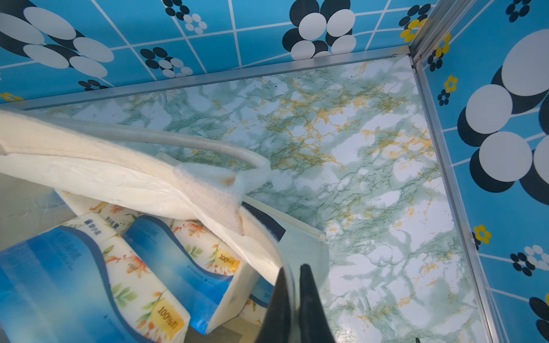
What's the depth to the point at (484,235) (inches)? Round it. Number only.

13

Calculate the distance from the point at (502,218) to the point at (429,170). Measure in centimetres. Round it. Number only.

13

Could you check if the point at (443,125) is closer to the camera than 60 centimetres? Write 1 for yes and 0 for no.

1

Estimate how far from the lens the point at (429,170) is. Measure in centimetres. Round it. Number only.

36

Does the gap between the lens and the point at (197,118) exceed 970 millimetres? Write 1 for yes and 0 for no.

0

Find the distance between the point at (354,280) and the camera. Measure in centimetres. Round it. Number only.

34

